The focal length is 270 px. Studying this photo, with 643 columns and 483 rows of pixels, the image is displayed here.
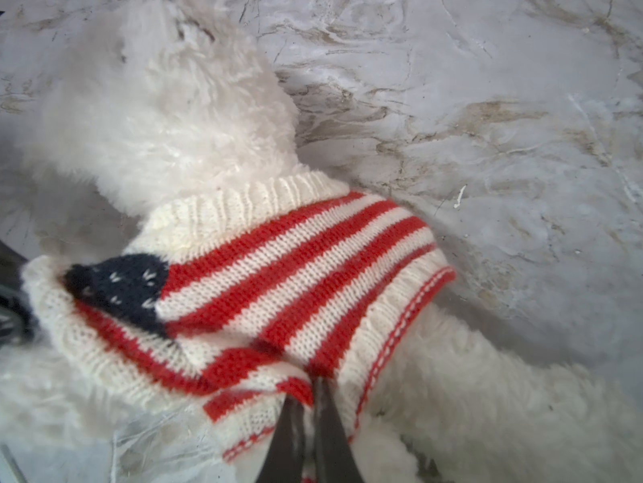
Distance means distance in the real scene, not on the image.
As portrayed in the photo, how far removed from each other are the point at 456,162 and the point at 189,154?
0.182 meters

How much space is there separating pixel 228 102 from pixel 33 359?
4.40 inches

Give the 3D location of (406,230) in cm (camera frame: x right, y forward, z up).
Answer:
(4.0, 13.3, 0.5)

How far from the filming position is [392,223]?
131 mm

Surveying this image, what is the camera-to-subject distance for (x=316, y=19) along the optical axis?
272 mm

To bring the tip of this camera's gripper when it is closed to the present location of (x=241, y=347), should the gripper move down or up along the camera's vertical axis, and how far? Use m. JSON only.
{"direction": "up", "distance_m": 0.017}

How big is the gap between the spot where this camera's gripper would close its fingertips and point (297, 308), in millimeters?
27

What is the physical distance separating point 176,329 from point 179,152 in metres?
0.073

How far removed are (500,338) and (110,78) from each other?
0.239 meters

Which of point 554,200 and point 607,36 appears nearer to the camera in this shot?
point 554,200

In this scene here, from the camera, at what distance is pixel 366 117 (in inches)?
8.91

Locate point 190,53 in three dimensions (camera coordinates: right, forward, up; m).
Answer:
(-0.057, 0.114, 0.076)

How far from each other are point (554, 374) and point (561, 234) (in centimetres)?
8.3

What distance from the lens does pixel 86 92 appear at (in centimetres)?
12.1

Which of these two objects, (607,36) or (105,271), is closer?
(105,271)

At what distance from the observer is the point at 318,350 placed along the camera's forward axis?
94 mm

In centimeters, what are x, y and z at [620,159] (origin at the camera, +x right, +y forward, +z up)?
(20.2, 19.4, 5.2)

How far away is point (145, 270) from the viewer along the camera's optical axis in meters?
0.090

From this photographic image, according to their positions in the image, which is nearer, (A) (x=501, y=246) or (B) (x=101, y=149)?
(B) (x=101, y=149)

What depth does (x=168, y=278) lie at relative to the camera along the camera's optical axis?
0.295ft

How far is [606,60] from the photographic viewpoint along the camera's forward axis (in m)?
0.220

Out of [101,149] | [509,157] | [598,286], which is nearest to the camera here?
[101,149]

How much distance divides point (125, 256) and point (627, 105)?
32.5 centimetres

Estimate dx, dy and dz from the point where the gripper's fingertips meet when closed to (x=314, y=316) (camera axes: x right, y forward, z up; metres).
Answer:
(0.003, 0.002, 0.025)

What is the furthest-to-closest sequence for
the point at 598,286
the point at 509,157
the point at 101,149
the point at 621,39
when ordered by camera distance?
the point at 621,39 → the point at 509,157 → the point at 598,286 → the point at 101,149

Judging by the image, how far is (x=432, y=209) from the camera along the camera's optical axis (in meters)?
0.195

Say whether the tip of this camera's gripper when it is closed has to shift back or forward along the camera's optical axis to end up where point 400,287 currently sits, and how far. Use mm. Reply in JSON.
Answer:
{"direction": "forward", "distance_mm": 19}
